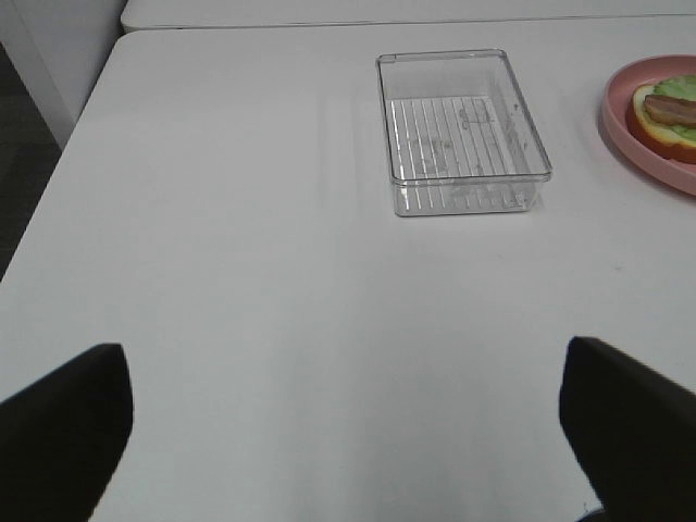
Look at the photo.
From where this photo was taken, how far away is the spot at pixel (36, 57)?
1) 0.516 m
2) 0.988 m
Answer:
1) 0.516 m
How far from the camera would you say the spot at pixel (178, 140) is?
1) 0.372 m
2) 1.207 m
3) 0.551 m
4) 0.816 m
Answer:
3) 0.551 m
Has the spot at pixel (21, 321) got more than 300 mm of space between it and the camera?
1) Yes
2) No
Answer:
1) Yes
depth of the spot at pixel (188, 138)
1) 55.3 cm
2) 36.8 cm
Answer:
1) 55.3 cm
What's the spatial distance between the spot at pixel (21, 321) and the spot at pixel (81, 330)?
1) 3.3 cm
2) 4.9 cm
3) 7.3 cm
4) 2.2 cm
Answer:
2) 4.9 cm
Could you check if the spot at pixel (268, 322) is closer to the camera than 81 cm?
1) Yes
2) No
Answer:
1) Yes
